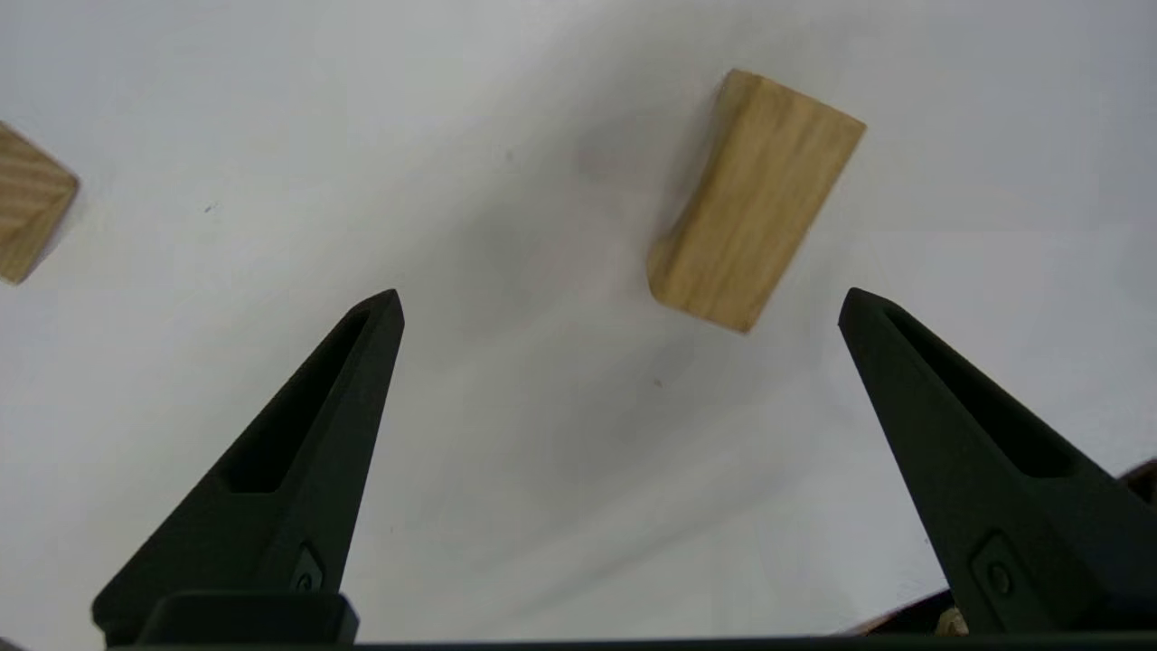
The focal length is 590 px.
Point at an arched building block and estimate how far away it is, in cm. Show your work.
Pixel: (753, 202)
Edges: (701, 318), (799, 92)
Apparent size = √((799 - 701)² + (318 - 92)²) = 246 px
True size ≈ 5.9 cm
Depth = focal length × true size / apparent size = 590 × 5.9 / 246 = 14.2 cm
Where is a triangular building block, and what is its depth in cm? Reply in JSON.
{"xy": [29, 216], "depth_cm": 17.0}
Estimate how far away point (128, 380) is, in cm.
20.6
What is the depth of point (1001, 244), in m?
0.179
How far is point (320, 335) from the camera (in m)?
0.197
